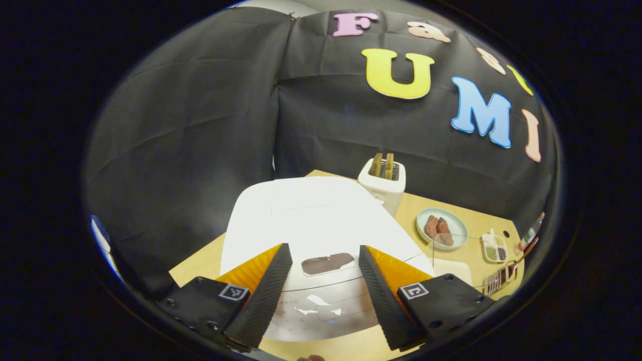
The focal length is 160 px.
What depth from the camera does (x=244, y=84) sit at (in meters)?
0.59

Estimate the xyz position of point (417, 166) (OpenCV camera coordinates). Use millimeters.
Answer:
(437, -90, 641)

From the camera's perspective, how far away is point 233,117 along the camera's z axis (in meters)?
0.63

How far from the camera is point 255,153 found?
2.676ft

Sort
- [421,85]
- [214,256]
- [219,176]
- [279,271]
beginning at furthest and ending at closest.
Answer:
[219,176]
[421,85]
[214,256]
[279,271]

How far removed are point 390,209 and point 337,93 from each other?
64.8 cm

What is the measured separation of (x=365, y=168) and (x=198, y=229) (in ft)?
2.83

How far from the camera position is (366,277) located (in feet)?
0.36

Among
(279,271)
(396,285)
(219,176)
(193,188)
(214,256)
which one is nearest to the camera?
(396,285)

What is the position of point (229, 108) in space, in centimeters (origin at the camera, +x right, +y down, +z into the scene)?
(-44.0, -41.1, 59.3)

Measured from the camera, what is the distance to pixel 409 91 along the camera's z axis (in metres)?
0.51

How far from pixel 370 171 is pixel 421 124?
14.90 inches

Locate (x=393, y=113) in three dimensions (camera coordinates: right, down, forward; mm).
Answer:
(317, -355, 595)

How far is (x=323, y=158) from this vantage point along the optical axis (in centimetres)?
85.8

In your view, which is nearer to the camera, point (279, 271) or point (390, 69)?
point (279, 271)

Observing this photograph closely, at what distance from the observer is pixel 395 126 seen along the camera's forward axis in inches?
24.32

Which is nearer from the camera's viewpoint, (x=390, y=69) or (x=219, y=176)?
(x=390, y=69)

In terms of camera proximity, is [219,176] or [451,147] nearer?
[451,147]

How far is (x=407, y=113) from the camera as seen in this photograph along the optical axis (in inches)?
22.21

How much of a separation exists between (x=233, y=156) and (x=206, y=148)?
157mm

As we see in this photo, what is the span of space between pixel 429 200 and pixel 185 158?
1110 millimetres

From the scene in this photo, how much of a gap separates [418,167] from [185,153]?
1041mm

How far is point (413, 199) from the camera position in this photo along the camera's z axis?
626 mm
